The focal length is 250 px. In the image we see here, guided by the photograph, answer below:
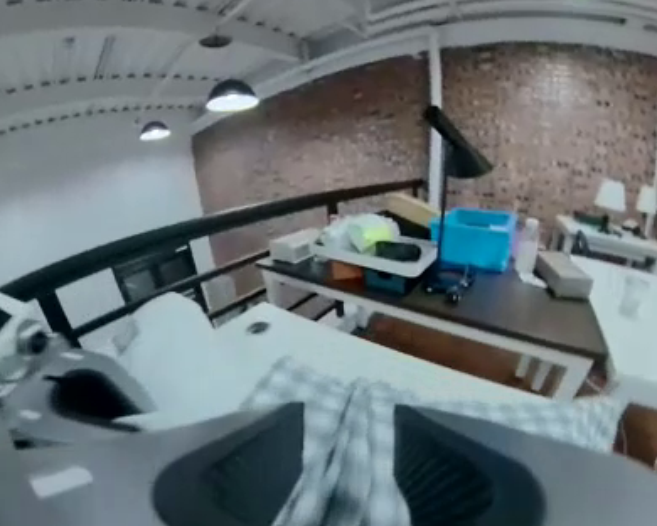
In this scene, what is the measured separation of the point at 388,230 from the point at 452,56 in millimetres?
2568

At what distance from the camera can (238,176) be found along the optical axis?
192.67 inches

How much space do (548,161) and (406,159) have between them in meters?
1.465

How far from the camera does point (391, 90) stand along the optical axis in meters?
2.563

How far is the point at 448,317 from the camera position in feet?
1.943

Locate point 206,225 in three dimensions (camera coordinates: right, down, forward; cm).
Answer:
(-47.5, -15.1, 94.6)

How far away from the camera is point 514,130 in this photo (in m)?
1.916

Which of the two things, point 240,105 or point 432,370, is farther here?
point 240,105

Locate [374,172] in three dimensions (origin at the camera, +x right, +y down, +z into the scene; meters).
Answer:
(0.559, -1.116, 3.029)

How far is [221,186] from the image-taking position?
543.2 centimetres

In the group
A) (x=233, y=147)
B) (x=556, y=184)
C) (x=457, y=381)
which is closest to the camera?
(x=457, y=381)

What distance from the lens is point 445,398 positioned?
35.0 centimetres

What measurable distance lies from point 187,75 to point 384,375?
16.773 ft

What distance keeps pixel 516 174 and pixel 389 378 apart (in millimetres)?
2564

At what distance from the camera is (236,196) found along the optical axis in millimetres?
5135

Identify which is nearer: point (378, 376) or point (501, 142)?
point (378, 376)

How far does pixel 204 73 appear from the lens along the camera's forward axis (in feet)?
11.653

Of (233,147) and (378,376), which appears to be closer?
(378,376)

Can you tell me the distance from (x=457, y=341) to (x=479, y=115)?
214.5cm

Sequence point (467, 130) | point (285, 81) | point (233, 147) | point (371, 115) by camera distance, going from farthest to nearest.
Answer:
point (233, 147) → point (285, 81) → point (371, 115) → point (467, 130)

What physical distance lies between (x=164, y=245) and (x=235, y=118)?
15.354ft

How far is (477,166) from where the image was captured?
625 mm

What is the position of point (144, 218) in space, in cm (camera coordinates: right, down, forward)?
(-420.8, -106.8, 516.3)
